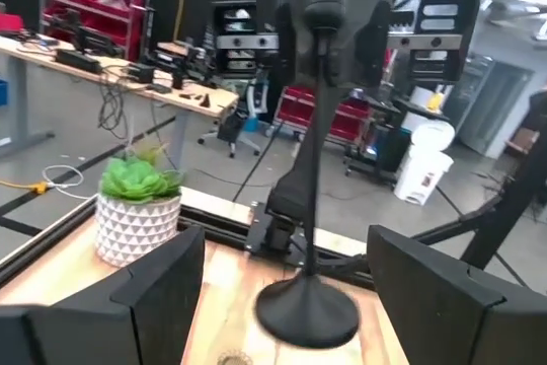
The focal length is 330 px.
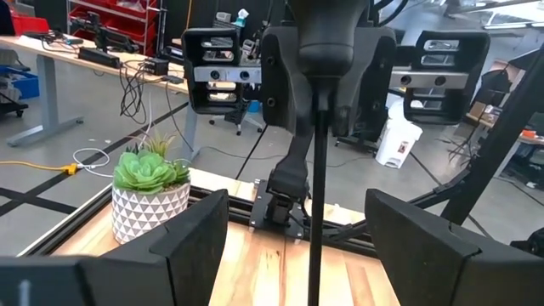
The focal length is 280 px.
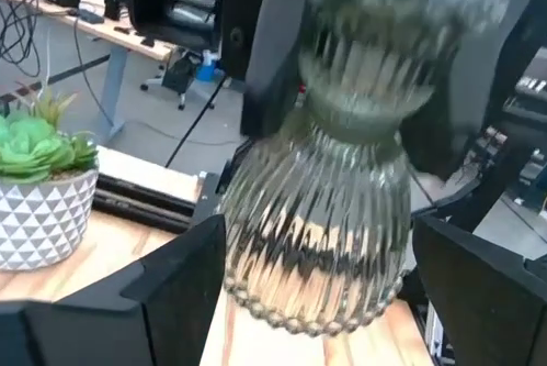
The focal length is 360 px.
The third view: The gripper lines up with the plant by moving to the left.
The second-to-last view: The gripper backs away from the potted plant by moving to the right.
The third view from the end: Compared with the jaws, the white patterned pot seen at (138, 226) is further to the left in the image.
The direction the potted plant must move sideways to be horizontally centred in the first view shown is right.
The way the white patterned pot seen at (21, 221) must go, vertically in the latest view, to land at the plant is up.
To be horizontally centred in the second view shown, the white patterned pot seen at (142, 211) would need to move right.
